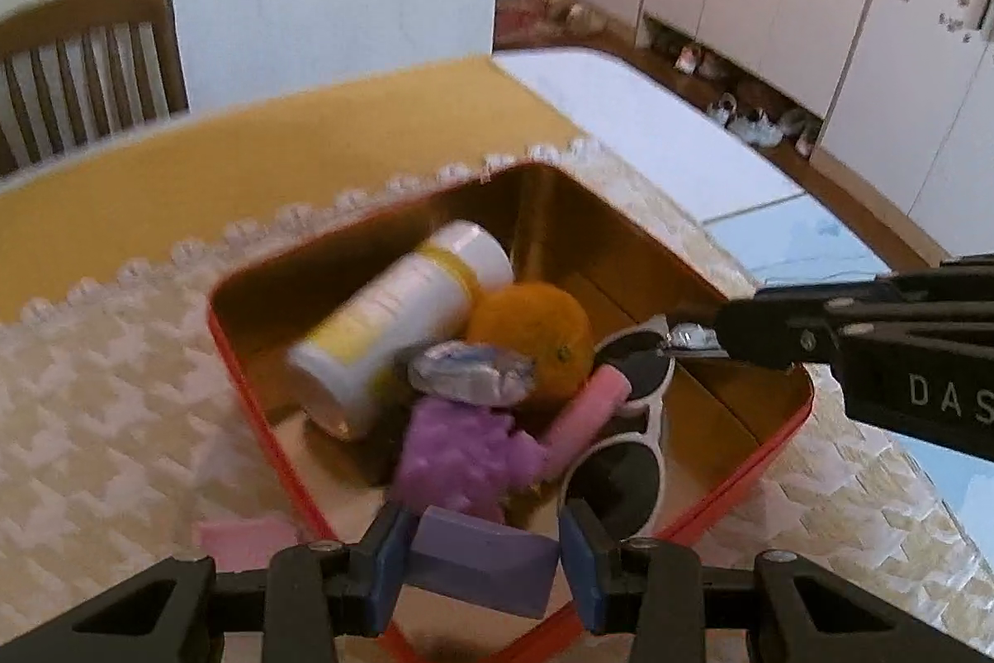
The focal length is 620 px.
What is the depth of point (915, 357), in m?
0.09
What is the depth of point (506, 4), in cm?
258.3
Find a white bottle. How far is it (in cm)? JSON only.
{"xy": [341, 367], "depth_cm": 22.4}
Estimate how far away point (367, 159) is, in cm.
39.7
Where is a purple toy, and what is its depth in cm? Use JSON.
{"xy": [465, 457], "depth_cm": 20.7}
